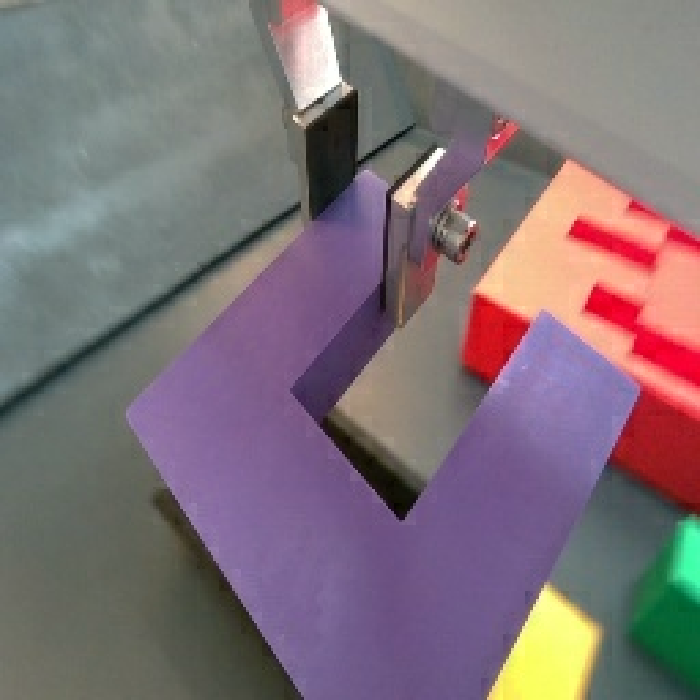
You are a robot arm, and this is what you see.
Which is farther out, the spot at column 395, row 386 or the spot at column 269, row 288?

spot at column 395, row 386

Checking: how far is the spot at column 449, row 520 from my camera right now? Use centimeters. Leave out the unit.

10.9

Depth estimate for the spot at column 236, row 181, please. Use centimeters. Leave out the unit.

41.4

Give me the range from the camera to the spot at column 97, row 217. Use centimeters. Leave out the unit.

33.7

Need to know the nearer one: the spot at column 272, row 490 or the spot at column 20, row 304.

spot at column 272, row 490

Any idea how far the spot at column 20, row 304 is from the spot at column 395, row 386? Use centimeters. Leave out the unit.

27.0

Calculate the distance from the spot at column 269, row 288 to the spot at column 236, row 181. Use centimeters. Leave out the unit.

30.3

